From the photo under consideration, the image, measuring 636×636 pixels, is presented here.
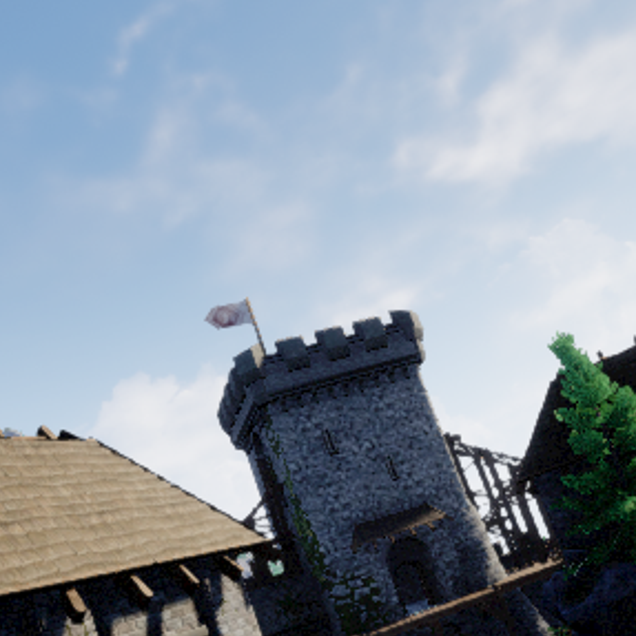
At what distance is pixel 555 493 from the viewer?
2558 cm

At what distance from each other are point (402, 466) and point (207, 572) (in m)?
29.2

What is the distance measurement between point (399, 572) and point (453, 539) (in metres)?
8.13

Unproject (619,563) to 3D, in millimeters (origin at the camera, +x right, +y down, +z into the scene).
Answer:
(9272, 7693, 21163)

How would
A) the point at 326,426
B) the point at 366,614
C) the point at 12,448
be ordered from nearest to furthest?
1. the point at 12,448
2. the point at 366,614
3. the point at 326,426

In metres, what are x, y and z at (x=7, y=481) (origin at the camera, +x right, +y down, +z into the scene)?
(-5.27, 2.84, 11.47)

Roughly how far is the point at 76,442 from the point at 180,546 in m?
3.40

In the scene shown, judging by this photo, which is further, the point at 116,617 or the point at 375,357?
the point at 375,357

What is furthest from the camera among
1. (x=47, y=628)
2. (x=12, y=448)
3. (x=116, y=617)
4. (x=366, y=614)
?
(x=366, y=614)

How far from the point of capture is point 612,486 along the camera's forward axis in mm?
24737

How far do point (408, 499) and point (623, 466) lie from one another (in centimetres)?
1883

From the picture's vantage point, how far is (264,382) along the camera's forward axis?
40753mm

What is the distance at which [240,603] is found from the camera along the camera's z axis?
43.4ft

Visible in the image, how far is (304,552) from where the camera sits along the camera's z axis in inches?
1572

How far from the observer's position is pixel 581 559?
22147 mm

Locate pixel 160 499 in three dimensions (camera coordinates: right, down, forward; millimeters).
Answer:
(-3183, 3746, 13746)

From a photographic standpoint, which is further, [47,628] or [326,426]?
[326,426]

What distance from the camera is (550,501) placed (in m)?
25.6

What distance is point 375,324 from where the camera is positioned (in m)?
43.5

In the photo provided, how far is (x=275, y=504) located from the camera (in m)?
41.8

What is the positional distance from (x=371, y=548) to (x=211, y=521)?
26.4m

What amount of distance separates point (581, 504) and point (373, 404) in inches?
802

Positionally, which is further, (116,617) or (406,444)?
(406,444)
